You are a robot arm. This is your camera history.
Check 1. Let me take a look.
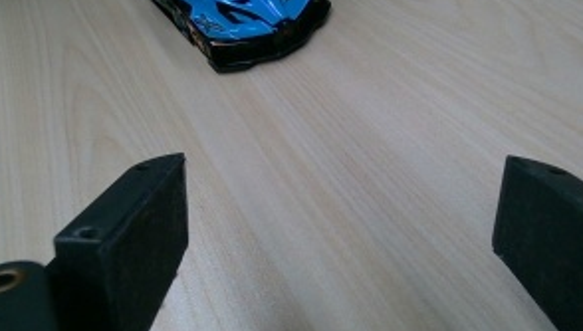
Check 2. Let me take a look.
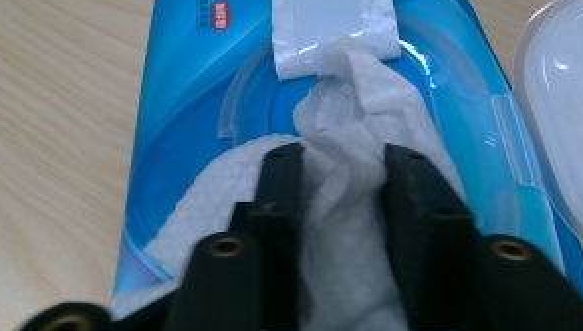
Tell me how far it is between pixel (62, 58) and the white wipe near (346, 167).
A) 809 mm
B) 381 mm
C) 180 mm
C
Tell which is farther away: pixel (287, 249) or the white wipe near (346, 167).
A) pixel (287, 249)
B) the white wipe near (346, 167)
B
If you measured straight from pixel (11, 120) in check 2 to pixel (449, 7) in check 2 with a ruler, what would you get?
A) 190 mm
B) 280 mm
A
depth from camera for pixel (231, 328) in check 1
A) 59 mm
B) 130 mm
B
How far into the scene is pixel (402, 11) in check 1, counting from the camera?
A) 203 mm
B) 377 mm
A
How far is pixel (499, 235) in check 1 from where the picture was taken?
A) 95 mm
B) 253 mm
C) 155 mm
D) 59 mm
A
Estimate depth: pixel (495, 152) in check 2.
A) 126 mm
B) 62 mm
A
